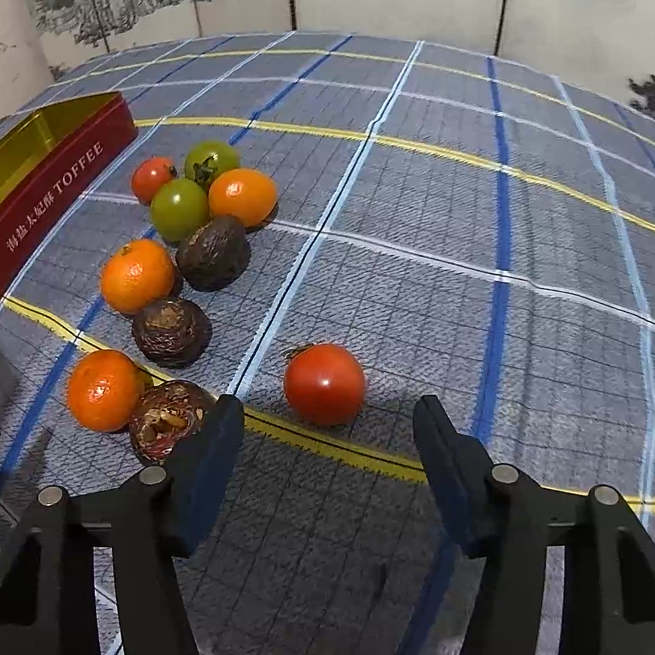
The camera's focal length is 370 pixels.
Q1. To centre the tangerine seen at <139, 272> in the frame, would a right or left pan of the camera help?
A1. Left.

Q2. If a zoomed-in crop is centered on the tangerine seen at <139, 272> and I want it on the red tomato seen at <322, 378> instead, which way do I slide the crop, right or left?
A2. Right.

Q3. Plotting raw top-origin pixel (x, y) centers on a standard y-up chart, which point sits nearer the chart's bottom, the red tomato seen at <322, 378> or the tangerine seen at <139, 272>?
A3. The tangerine.

